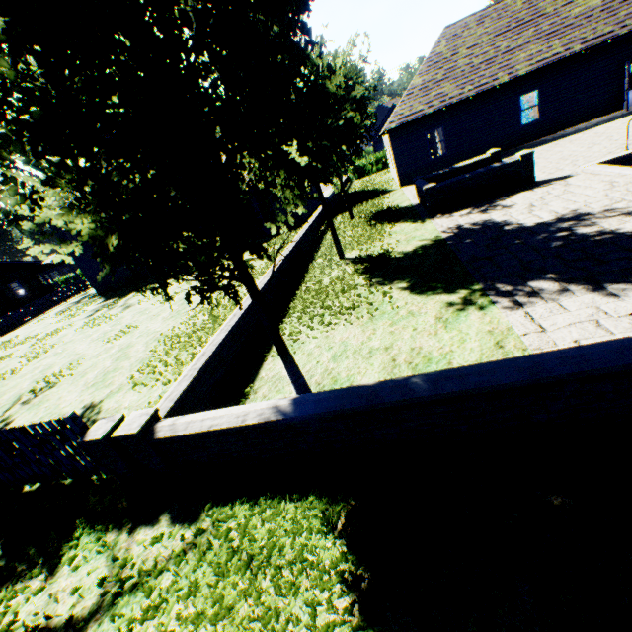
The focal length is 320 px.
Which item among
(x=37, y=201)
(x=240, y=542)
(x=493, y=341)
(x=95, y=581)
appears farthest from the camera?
(x=493, y=341)

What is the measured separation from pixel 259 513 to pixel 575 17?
26.9 metres

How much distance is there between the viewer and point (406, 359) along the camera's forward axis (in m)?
4.99

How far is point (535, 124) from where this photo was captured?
17.9m

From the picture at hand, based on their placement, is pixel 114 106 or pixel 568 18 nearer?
pixel 114 106

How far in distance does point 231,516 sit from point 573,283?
610 centimetres

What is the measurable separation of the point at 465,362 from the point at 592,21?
76.9 feet

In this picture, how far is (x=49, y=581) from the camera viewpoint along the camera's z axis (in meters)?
3.65

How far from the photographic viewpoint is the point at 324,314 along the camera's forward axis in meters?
7.54

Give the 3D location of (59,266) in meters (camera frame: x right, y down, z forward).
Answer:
(-30.54, -5.94, 37.66)

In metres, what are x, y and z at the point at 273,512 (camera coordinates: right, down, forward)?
(-0.47, 2.15, 3.46)

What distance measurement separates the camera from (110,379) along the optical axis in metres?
8.78

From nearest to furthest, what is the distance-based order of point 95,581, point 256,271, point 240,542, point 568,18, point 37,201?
point 37,201
point 240,542
point 95,581
point 256,271
point 568,18

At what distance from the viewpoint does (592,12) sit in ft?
54.5

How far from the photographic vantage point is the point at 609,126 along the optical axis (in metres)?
14.6

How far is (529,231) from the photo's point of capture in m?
7.57

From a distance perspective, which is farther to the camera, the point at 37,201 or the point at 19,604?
the point at 19,604

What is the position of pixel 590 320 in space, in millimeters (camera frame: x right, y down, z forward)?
(3753, 61, 4328)

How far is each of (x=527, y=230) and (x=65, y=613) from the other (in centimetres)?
1029

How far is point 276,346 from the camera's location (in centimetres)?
447

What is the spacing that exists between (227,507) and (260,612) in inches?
46.8

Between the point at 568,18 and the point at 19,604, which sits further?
the point at 568,18

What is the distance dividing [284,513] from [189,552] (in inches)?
44.6
